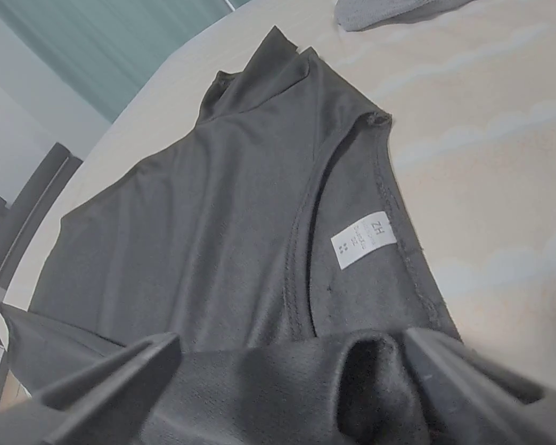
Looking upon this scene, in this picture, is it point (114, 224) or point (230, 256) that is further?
point (114, 224)

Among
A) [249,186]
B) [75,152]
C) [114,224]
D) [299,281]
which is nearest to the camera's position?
[299,281]

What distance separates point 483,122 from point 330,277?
12.6 cm

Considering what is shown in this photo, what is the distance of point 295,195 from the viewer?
17.9 cm

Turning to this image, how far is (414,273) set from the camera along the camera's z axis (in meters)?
0.114

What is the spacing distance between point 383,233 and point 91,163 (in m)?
0.872

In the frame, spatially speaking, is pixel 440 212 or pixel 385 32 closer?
pixel 440 212

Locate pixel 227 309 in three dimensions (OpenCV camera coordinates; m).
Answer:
(-0.030, 0.052, 0.160)

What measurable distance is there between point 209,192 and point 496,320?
8.44 inches

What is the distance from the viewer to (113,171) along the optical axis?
0.489 meters

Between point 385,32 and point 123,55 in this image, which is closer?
point 385,32

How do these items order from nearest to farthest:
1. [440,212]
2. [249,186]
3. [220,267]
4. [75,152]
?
1. [440,212]
2. [220,267]
3. [249,186]
4. [75,152]

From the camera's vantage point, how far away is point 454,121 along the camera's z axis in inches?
5.59

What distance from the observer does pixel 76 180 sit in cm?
72.7

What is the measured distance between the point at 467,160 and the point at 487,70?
8.5 centimetres

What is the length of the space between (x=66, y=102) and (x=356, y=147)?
2882mm

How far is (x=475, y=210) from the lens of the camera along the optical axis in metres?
0.113

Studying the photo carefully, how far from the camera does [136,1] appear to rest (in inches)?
50.79

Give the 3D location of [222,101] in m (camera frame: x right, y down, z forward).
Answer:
(-0.071, -0.150, 0.322)

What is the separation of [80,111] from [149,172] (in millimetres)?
2600

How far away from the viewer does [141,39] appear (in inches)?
60.27

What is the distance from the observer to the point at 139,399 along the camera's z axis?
2.80 inches

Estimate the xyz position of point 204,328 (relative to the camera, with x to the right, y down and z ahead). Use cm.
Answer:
(-4.4, 6.5, 16.1)
